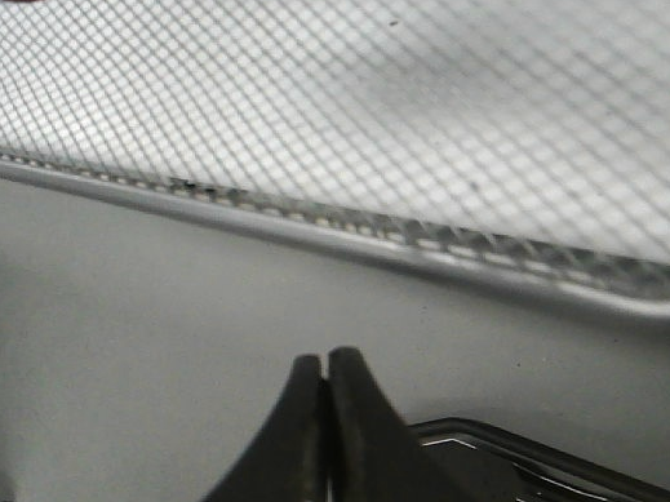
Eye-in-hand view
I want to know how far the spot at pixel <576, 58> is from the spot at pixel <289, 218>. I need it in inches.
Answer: 4.5 inches.
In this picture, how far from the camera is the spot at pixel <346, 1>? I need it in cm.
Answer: 23.7 centimeters.
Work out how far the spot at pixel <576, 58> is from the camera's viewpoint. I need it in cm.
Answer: 19.5 centimeters.
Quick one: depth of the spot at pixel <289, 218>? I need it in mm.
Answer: 248 millimeters.
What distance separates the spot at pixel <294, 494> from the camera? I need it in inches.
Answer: 2.8 inches.
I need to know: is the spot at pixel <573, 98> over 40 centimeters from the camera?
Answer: No.
